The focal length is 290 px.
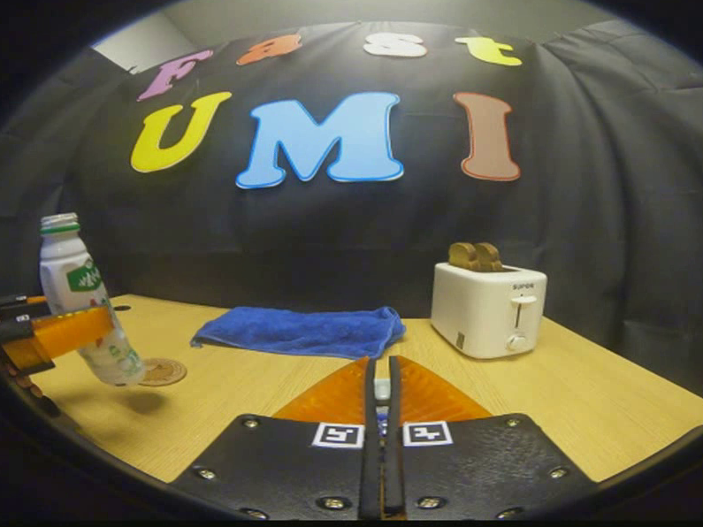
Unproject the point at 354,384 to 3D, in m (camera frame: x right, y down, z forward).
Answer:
(0.001, 0.058, 0.108)

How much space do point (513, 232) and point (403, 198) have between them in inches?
10.62

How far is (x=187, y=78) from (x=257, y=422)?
110.1 cm

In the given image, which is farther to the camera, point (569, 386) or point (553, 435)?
point (569, 386)

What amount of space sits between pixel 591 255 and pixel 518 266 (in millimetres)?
184

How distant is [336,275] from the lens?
0.603 meters

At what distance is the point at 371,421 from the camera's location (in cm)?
7.9

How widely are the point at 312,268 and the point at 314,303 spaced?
0.303 ft

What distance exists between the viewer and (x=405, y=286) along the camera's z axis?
595mm

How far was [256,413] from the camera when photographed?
0.249 metres

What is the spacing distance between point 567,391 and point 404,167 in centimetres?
54.2

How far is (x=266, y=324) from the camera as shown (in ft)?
1.516

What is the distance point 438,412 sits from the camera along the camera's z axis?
3.22 inches

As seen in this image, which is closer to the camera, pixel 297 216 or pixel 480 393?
pixel 480 393

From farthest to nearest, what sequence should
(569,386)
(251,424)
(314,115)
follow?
(314,115) > (569,386) > (251,424)

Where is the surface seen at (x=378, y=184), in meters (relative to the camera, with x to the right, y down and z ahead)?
(0.056, -0.187, 0.563)

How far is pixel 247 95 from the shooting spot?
60.5 centimetres

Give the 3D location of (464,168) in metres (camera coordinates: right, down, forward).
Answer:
(0.246, -0.236, 0.547)

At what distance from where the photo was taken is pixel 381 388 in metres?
0.107

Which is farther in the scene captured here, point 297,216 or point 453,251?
point 297,216

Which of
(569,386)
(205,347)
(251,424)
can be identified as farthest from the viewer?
(205,347)

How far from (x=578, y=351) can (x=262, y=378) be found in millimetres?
490

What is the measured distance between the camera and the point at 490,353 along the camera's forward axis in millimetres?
354
